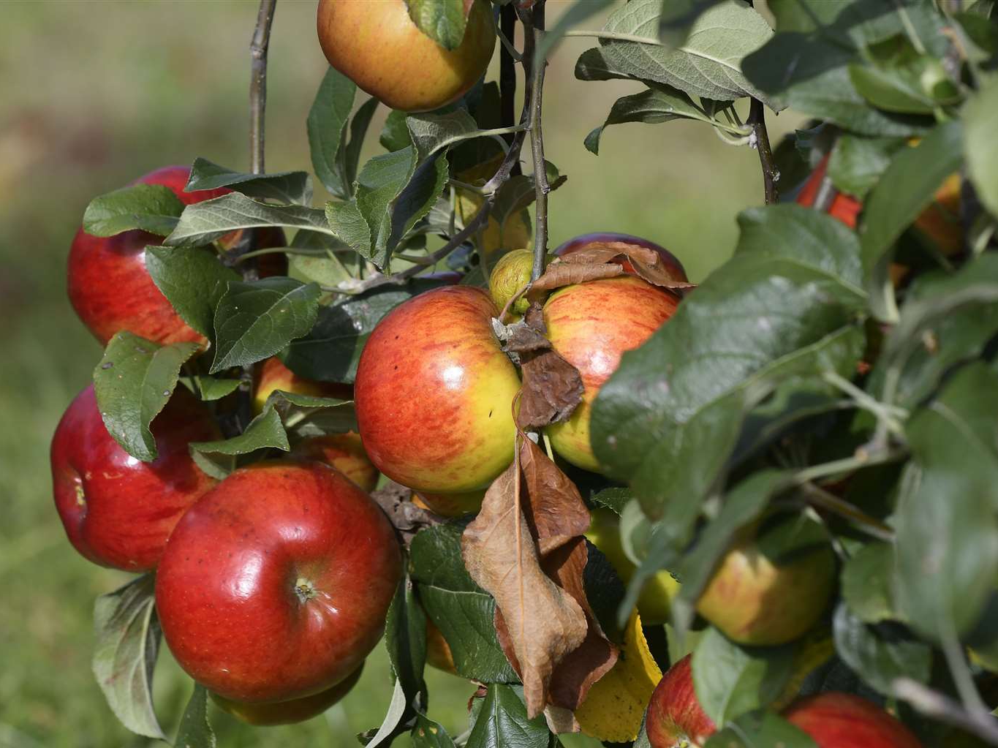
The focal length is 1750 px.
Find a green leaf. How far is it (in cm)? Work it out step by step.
Position in the image: (129, 654)
Edge pixels: (125, 585), (134, 732)
Apparent span = sqrt((134 - 125)^2 + (732 - 585)^2) = 147 px
Actual span: about 5.1 cm
Distance from the camera = focal length * actual span / apparent span = 1750 * 5.1 / 147 = 60.7 cm
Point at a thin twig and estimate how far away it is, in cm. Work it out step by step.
Position in the image: (763, 150)
Edge pixels: (751, 96), (773, 203)
Apparent span = sqrt((773 - 751)^2 + (203 - 96)^2) = 109 px
Actual span: about 3.4 cm
Distance from the camera = focal length * actual span / apparent span = 1750 * 3.4 / 109 = 54.6 cm
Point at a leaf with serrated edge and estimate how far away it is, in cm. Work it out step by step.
Position in the image: (520, 587)
Edge pixels: (490, 488), (542, 711)
Apparent span = sqrt((542 - 490)^2 + (711 - 488)^2) = 229 px
Actual span: about 6.4 cm
Distance from the camera = focal length * actual span / apparent span = 1750 * 6.4 / 229 = 48.9 cm
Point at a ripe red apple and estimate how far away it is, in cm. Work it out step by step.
Position in the image: (278, 583)
Edge pixels: (192, 676), (360, 491)
Apparent span = sqrt((360 - 192)^2 + (676 - 491)^2) = 250 px
Actual span: about 7.8 cm
Distance from the camera = focal length * actual span / apparent span = 1750 * 7.8 / 250 = 54.6 cm
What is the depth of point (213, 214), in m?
0.55
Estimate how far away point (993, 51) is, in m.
0.41
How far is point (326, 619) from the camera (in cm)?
55.0
